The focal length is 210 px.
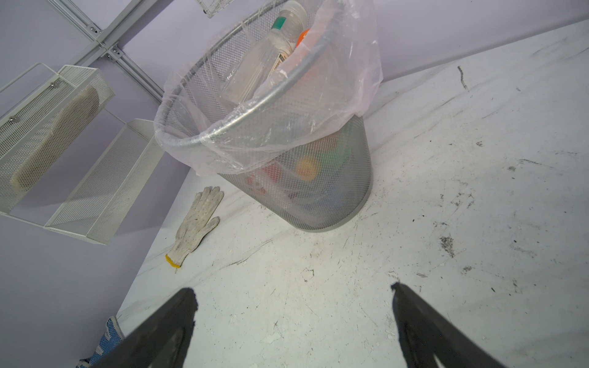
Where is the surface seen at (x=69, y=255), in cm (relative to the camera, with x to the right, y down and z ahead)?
(-56.2, 18.4, 52.2)

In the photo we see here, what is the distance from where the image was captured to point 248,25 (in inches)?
13.07

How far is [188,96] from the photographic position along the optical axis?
32.6 cm

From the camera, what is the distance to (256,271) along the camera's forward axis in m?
0.411

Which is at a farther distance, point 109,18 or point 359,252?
point 109,18

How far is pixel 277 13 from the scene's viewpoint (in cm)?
31.5

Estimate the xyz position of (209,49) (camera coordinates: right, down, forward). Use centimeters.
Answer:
(-13.5, -20.0, 34.3)

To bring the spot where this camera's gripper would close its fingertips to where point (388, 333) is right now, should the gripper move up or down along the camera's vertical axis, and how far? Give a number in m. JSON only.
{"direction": "down", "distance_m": 0.140}

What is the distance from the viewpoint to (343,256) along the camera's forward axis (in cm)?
34.7

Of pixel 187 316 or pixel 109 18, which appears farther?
pixel 109 18

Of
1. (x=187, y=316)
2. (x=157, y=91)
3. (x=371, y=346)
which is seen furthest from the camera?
(x=157, y=91)

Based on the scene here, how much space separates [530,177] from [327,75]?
32.6 centimetres

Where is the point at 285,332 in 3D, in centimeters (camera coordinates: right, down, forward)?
(-0.8, 23.1, 33.0)

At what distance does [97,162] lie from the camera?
1.867 feet

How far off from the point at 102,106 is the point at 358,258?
0.666m

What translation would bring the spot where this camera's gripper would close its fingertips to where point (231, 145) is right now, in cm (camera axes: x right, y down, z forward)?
(-5.0, -7.7, 8.5)

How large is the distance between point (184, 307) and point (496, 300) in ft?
1.090

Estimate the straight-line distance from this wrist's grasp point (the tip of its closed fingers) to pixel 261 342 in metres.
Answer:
0.321

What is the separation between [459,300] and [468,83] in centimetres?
37.3

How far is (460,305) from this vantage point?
25.2cm

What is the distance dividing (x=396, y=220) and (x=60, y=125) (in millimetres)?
678

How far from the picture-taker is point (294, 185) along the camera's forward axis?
0.258 metres

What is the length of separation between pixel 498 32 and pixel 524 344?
0.524m

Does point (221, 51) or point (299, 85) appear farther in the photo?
point (221, 51)

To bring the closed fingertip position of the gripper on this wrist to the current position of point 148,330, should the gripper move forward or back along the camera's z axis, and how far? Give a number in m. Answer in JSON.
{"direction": "back", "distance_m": 0.026}

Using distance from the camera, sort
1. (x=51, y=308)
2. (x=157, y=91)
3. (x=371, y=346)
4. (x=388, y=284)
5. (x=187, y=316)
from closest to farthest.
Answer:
1. (x=187, y=316)
2. (x=371, y=346)
3. (x=388, y=284)
4. (x=51, y=308)
5. (x=157, y=91)

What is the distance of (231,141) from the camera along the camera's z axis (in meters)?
0.176
